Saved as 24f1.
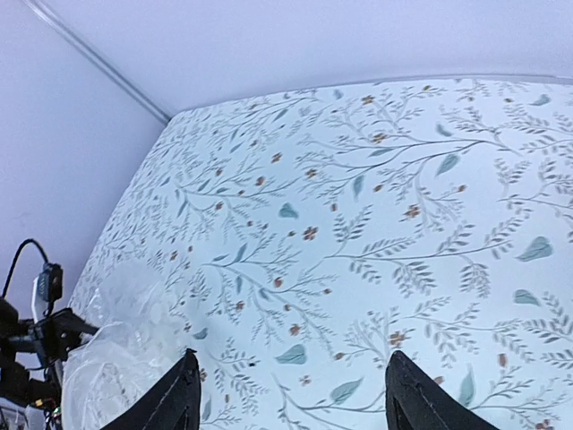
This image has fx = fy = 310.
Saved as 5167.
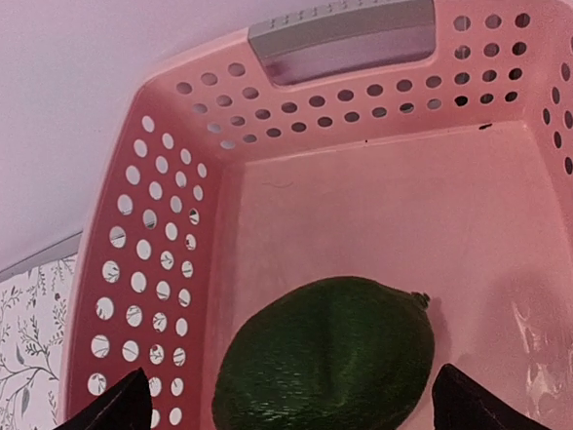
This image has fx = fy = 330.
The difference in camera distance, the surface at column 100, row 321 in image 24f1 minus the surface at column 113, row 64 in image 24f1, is -17 cm.
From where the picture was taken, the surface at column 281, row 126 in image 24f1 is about 45 cm away.
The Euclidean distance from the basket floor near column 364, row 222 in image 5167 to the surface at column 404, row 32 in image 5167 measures 9 cm.
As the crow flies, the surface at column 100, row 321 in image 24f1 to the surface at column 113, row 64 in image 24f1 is 63 cm.
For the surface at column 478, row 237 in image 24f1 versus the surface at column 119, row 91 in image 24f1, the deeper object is the surface at column 119, row 91 in image 24f1.
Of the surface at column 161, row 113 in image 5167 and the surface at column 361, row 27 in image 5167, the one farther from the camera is the surface at column 161, row 113 in image 5167.
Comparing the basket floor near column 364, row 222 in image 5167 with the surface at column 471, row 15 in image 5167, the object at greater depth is the basket floor near column 364, row 222 in image 5167.
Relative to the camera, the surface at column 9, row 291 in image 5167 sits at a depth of 27 cm.
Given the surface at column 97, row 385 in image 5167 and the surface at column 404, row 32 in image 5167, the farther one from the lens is the surface at column 404, row 32 in image 5167.
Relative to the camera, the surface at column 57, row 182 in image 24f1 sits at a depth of 63 cm.
